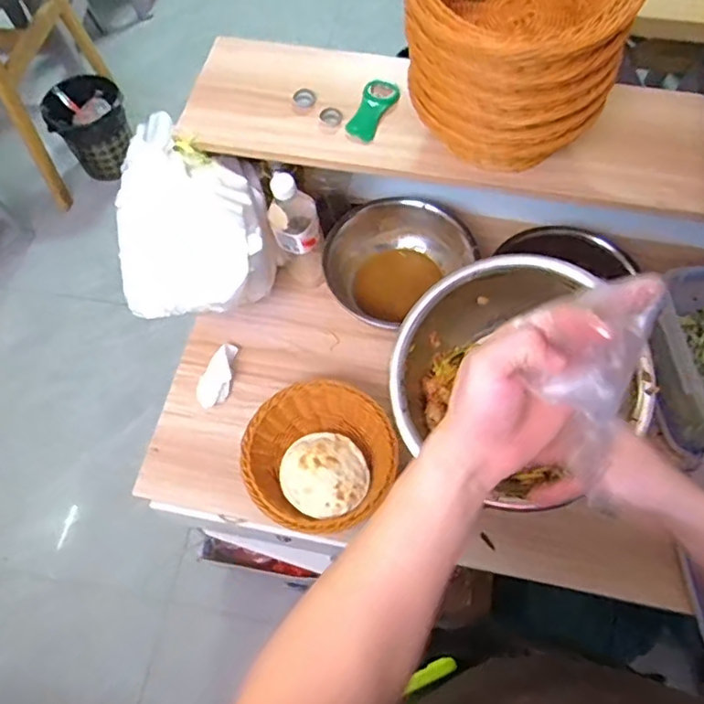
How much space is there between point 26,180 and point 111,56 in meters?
0.645

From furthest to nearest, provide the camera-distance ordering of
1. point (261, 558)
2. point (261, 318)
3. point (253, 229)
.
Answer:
point (261, 558), point (261, 318), point (253, 229)

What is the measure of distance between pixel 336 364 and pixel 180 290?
254mm

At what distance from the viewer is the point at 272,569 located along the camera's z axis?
1.028 m

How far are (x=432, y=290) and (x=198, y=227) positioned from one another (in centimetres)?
31.5

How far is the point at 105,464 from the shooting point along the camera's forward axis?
1522mm

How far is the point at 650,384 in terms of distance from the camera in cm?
63.3

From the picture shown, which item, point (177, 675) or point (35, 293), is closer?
point (177, 675)

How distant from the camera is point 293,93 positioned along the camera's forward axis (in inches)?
30.24

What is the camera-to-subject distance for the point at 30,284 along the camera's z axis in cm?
169.7

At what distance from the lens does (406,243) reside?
953 mm

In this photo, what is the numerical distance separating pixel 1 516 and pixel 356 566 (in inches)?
53.94

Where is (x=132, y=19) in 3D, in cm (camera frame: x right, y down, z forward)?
(-77.1, -116.6, 208.1)

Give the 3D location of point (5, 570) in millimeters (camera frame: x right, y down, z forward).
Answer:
(-792, 500, 1355)

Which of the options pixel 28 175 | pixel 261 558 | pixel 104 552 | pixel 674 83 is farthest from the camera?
pixel 28 175

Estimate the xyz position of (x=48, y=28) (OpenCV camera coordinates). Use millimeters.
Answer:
(-878, -933, 1713)

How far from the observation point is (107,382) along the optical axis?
1594 millimetres

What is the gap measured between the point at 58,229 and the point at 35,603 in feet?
3.799

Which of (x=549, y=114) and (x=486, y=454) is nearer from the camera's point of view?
(x=486, y=454)

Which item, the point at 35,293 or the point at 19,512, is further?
the point at 35,293

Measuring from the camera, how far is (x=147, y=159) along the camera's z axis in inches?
30.54

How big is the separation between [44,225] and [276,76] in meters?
1.429

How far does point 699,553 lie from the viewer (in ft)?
1.435
